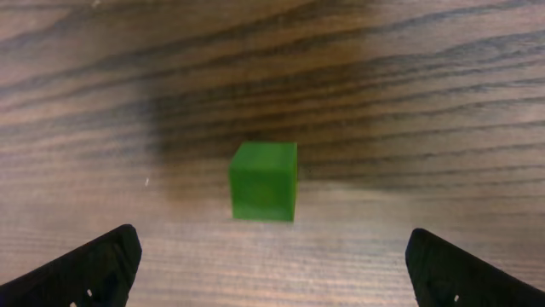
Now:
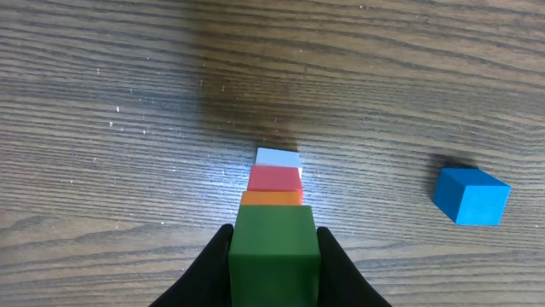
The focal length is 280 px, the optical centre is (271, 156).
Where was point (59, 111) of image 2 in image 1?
out of view
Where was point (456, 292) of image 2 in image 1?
out of view
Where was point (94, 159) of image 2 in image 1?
out of view
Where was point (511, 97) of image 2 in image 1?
out of view
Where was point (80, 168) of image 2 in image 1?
out of view
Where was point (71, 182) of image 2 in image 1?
out of view
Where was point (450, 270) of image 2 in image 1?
out of view
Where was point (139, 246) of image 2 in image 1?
[78, 61]
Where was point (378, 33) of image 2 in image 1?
out of view
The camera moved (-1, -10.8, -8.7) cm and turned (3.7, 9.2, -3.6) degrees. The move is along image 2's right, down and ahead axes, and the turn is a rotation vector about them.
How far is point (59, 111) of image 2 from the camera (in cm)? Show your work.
In image 1: out of view, so can't triangulate
Depth by eye ~ 17.0 cm
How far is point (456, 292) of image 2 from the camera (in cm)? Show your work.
In image 1: out of view, so can't triangulate
Depth by eye ~ 21.6 cm
